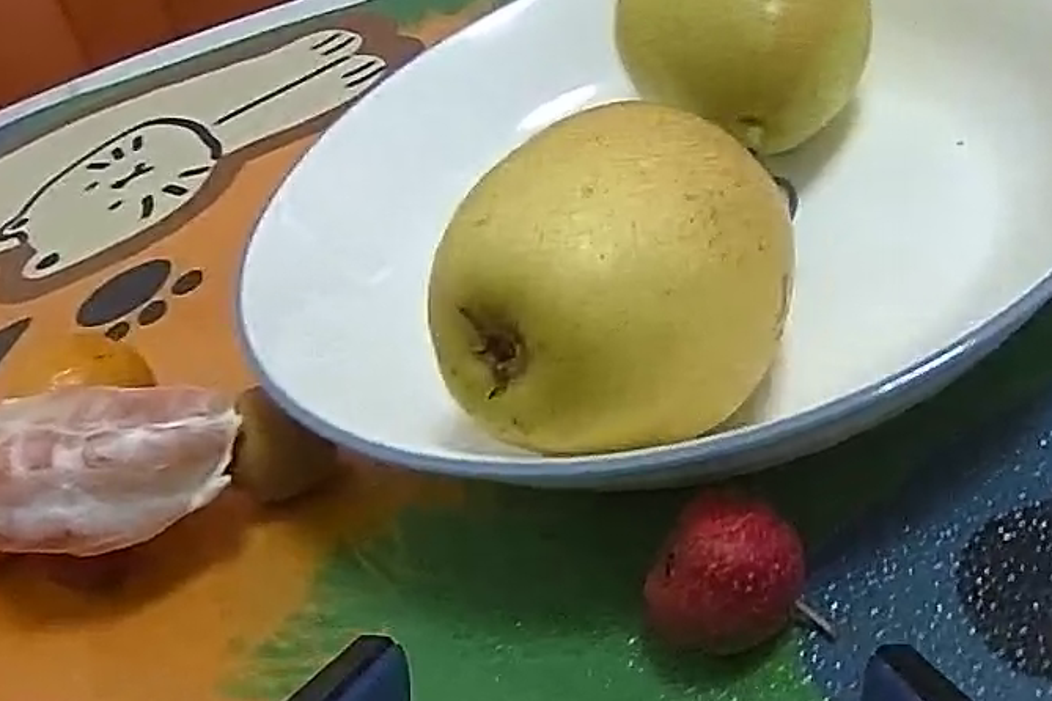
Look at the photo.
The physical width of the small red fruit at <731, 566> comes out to 2.3cm.
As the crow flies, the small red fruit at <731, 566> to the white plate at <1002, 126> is 13.5cm.
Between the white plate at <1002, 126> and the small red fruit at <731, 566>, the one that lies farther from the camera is the white plate.
